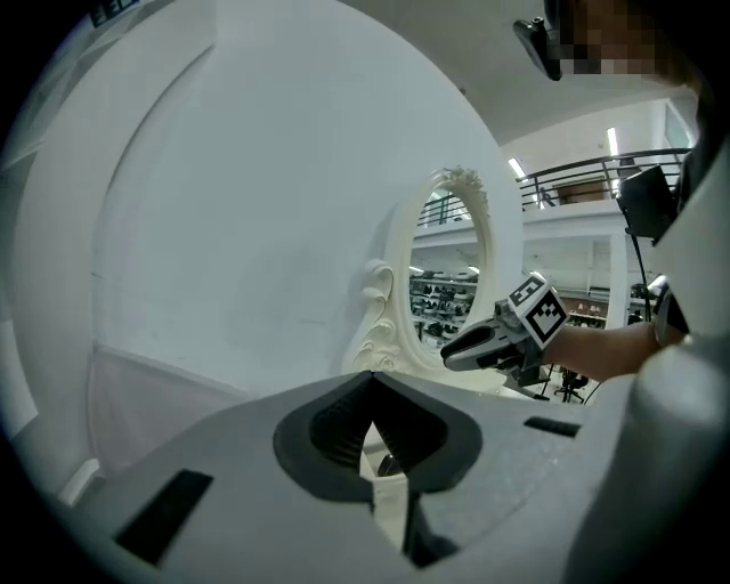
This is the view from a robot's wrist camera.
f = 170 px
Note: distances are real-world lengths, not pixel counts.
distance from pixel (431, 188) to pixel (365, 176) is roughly 186 mm
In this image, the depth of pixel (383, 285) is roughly 387 mm.
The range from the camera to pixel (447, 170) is 445 mm.
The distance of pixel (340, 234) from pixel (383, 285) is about 166 mm.
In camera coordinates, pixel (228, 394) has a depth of 263 mm.
